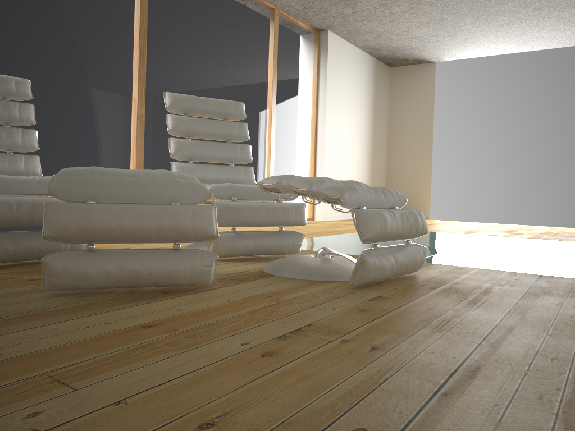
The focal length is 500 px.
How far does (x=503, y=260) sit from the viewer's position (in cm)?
289

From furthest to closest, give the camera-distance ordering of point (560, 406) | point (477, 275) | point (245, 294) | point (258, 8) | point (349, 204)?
1. point (258, 8)
2. point (477, 275)
3. point (349, 204)
4. point (245, 294)
5. point (560, 406)

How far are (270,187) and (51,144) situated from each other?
2073 millimetres

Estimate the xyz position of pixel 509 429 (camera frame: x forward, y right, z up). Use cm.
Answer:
(78, 35, -36)

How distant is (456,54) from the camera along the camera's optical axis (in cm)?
725

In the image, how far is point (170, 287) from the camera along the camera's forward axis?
1.80 meters

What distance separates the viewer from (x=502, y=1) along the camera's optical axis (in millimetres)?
5277

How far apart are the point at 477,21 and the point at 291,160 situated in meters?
2.73

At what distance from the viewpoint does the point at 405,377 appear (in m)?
0.98

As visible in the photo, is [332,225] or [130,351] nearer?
[130,351]

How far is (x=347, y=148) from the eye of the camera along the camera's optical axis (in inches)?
273

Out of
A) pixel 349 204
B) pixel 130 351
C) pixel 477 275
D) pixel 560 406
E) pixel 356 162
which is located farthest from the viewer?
pixel 356 162

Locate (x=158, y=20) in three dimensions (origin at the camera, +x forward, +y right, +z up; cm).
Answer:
(422, -109, 153)

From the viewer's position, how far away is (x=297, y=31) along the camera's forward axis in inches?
238

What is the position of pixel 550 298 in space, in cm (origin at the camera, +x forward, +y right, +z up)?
(183, 96, -36)

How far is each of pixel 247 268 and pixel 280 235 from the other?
16.8 inches

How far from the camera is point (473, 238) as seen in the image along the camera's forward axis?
173 inches

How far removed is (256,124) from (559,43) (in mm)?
4307

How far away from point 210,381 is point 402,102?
760cm

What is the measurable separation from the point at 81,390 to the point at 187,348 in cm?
28

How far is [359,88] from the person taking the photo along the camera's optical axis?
7.18m

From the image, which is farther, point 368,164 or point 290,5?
point 368,164

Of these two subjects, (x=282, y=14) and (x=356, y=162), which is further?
(x=356, y=162)
